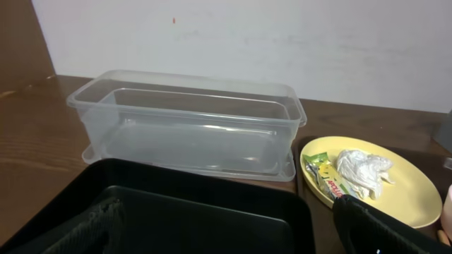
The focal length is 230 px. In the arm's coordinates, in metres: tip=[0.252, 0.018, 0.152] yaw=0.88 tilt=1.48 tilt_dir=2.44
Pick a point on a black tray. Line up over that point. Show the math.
Black tray: pixel (205, 215)
Going straight down, the gripper lands: below the picture
Gap right in the picture: about -0.012 m
Gap up in the picture: about 0.123 m
Picture right, in the arm's axes = (cos(yaw), sin(yaw)) = (cos(0.88), sin(0.88)) = (0.637, 0.771)
Picture up, in the arm's axes = (-sin(yaw), cos(yaw)) = (-0.771, 0.637)
Move = gap right * picture right + gap up * picture up = -0.012 * (0.637, 0.771) + 0.123 * (-0.771, 0.637) = (-0.102, 0.069) m
New position = tip + move = (0.252, 0.018) + (-0.102, 0.069) = (0.150, 0.087) m
Distance to move = sqrt((-0.102)^2 + 0.069^2) = 0.123 m
Lined up before moving (within 0.02 m)? 0.123 >= 0.02, so no
